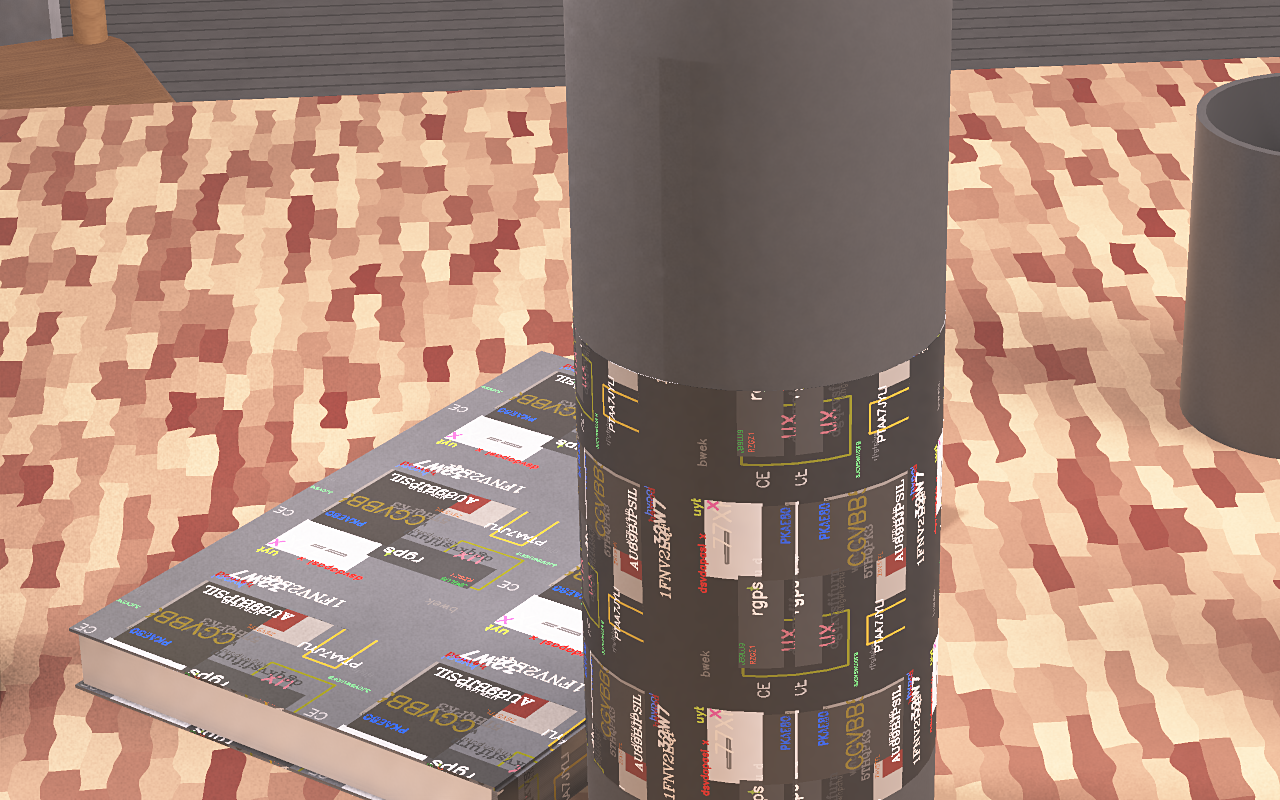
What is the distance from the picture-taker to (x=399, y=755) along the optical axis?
849mm

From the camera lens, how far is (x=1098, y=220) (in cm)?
121.4

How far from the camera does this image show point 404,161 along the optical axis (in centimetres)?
128.3

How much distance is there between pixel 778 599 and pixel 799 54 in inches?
5.22

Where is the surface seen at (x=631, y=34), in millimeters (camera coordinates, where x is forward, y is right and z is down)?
(701, -2, -79)

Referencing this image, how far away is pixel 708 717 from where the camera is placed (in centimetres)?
76.3

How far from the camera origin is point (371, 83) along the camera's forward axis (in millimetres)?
3919

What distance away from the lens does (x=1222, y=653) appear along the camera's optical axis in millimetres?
922

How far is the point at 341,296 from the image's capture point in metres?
1.16

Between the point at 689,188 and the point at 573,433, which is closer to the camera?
the point at 689,188

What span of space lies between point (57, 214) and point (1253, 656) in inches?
20.90

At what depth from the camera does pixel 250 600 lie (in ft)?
3.02

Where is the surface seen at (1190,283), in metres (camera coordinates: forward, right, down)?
(1.042, 0.178, -0.038)

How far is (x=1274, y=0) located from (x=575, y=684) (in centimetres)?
341.2

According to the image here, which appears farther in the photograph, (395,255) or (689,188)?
(395,255)

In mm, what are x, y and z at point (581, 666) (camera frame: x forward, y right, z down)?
(884, -16, 73)

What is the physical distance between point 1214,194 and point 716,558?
0.33 metres

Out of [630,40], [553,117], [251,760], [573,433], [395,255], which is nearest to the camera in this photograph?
[630,40]

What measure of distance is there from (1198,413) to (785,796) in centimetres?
32.8

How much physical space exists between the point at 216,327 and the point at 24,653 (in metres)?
0.23

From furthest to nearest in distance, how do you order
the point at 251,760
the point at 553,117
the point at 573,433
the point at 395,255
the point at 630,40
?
the point at 553,117, the point at 395,255, the point at 573,433, the point at 251,760, the point at 630,40

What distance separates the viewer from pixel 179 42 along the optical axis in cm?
407.0

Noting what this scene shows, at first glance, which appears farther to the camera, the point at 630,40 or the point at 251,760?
the point at 251,760
